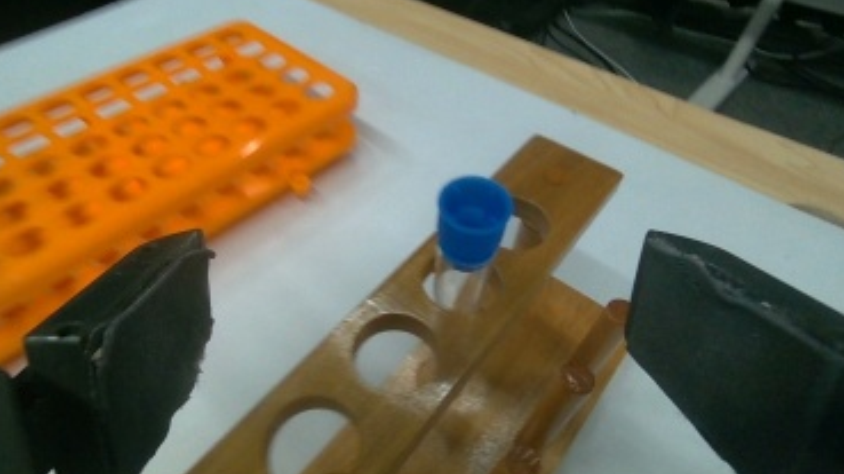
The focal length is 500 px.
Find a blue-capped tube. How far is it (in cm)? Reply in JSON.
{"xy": [474, 198], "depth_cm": 11.2}
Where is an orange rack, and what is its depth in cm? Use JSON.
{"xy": [152, 154], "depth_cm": 24.6}
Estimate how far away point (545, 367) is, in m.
0.20
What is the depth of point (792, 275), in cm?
24.4
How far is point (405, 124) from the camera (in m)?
0.33
